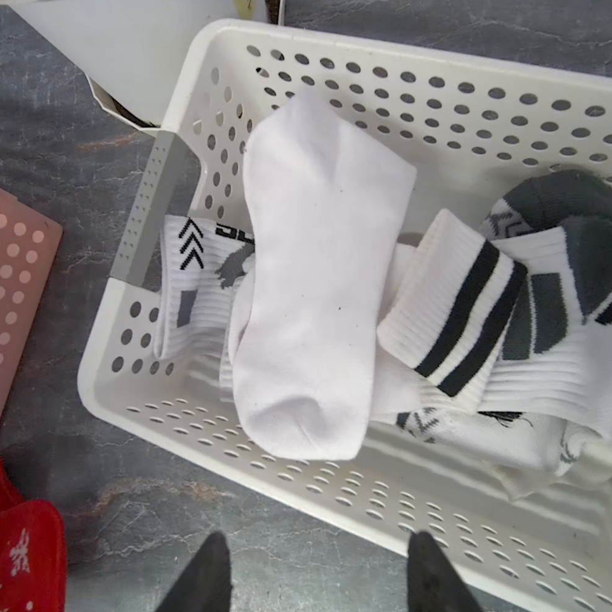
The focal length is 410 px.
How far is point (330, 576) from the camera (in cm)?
25.4
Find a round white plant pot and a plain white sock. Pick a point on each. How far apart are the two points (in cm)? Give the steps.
Round white plant pot: at (121, 16), depth ~ 20.7 cm
Plain white sock: at (326, 186), depth ~ 20.9 cm
Difference in the image plane ~ 13.0 cm
Depth difference = 20.9 - 20.7 = 0.2 cm
Straight-line distance = sqrt(difference in the image plane**2 + depth difference**2) = sqrt(13.0**2 + 0.2**2) = 13.0 cm
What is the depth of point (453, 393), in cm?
19.7
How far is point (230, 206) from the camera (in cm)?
28.2
